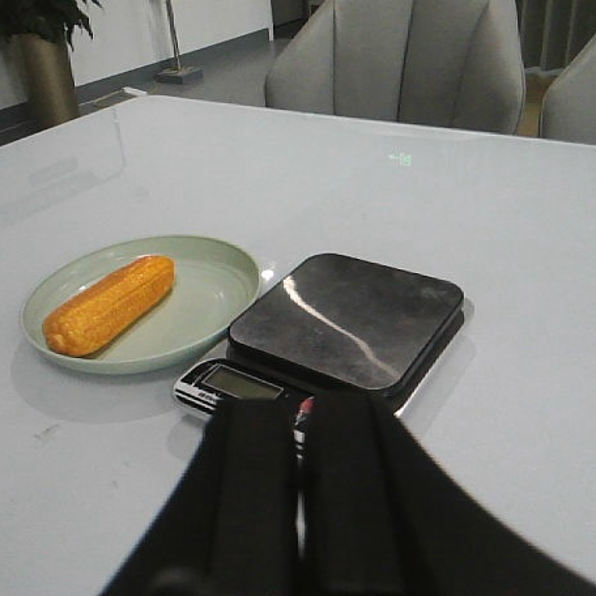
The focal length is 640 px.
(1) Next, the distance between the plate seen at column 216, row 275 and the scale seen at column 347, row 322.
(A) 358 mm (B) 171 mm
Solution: B
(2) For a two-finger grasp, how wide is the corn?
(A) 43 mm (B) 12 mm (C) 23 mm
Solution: A
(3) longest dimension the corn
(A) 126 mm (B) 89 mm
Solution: A
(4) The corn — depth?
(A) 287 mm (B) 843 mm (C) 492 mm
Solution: C
